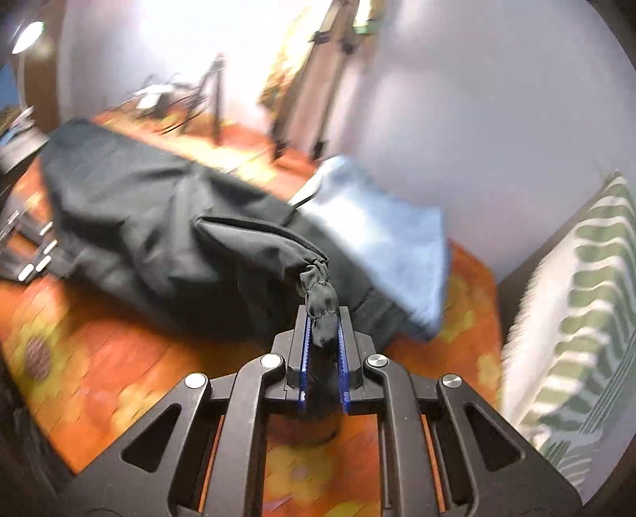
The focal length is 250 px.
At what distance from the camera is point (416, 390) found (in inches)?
2.58

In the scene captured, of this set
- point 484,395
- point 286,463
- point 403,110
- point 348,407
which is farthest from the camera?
point 403,110

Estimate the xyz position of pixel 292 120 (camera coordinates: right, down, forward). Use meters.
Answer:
(-0.062, -0.280, 0.462)

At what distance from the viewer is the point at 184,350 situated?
0.203 meters

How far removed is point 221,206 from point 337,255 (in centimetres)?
15.2

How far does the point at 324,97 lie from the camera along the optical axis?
0.403 metres

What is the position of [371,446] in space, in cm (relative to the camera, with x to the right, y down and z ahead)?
(5.4, 21.1, 20.5)

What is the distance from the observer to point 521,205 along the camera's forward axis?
0.362 meters

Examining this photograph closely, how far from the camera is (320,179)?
36.3 centimetres

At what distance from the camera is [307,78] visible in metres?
0.391

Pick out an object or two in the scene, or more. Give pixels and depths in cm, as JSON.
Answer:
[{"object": "folded light blue garment", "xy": [378, 235], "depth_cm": 35.1}, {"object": "gathered elastic cuff", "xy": [320, 302], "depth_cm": 12.4}]

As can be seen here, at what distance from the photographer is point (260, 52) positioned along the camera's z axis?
0.360 metres

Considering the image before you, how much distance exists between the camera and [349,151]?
465 mm

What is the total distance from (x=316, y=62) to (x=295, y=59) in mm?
50

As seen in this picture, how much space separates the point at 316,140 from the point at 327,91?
0.105 m

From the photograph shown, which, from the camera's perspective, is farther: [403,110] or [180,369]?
[403,110]

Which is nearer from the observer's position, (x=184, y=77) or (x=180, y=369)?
(x=180, y=369)

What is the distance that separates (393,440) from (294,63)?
0.483 m
